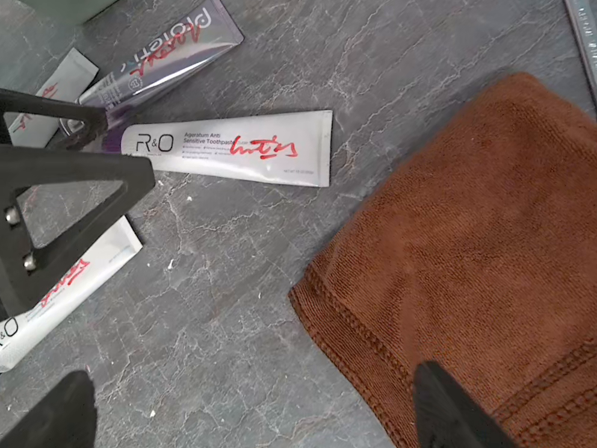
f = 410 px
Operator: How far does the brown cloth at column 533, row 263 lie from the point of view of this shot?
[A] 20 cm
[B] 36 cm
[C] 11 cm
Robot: A
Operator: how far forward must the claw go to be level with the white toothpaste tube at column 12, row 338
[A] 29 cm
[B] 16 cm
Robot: B
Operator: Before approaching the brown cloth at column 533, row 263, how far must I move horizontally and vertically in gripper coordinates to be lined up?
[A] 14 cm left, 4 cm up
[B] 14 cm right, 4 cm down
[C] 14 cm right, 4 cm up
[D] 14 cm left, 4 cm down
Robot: B
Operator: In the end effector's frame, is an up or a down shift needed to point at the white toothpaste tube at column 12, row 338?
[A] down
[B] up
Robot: A
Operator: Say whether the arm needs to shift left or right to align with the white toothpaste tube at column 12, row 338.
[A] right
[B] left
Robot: B
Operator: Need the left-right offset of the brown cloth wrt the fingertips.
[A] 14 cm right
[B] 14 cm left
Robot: A
